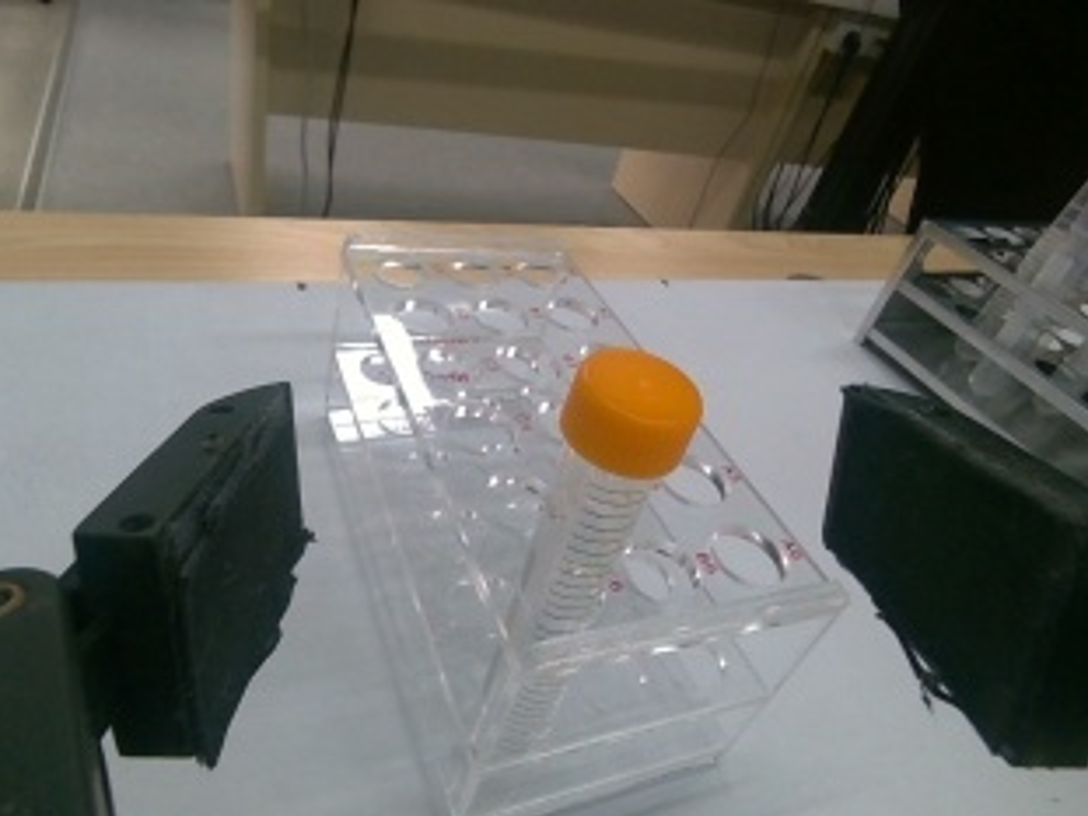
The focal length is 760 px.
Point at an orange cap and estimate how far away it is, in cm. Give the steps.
Position in the image: (631, 408)
Edges: (574, 385), (687, 442)
Size in the image = √((687 - 574)² + (442 - 385)²) = 127 px
Actual size ≈ 1.9 cm
Distance from the camera = focal length × actual size / size in the image = 760 × 1.9 / 127 = 11.4 cm
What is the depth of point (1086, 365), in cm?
33.3
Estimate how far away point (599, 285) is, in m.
0.408
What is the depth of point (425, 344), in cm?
20.8
